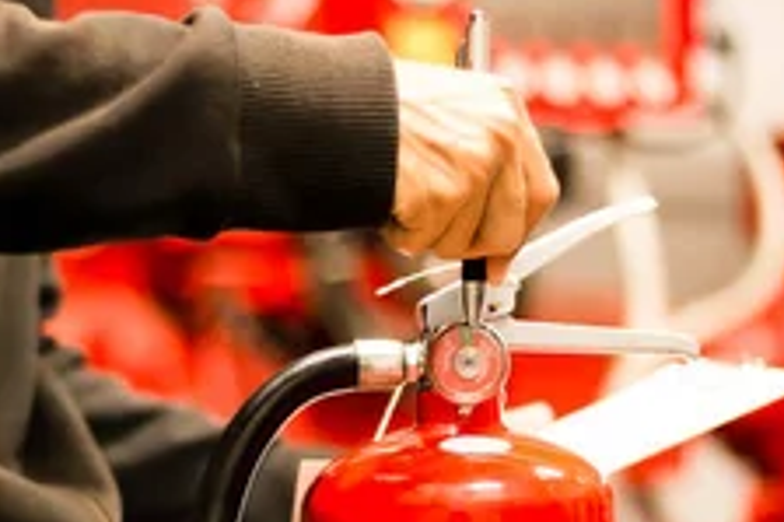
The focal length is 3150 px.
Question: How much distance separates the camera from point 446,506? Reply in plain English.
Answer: As far as I can tell, point 446,506 is 155cm from the camera.

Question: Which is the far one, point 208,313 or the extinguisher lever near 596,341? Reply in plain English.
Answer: Seen from the camera, of point 208,313 and the extinguisher lever near 596,341 the further one is point 208,313.

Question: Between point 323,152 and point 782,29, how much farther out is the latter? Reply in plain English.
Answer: From the viewpoint, point 782,29 is farther than point 323,152 by approximately 233cm.

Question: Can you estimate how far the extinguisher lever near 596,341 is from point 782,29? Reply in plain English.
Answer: In the real scene, point 782,29 and the extinguisher lever near 596,341 are separated by 228cm, point to point.

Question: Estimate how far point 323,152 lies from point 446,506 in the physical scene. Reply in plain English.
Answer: The 3D distance between point 446,506 and point 323,152 comes to 19cm.

